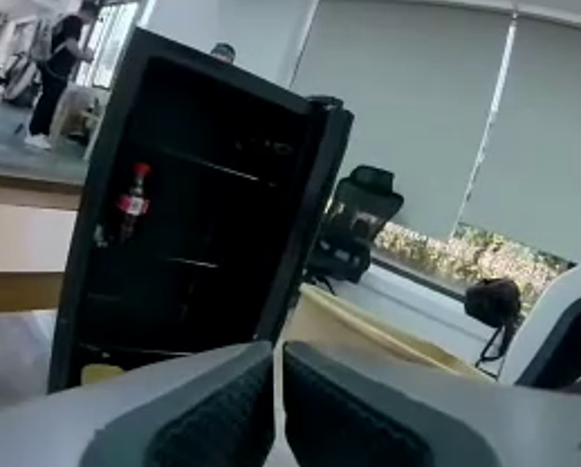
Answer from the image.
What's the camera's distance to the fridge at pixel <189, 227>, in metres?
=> About 0.78m
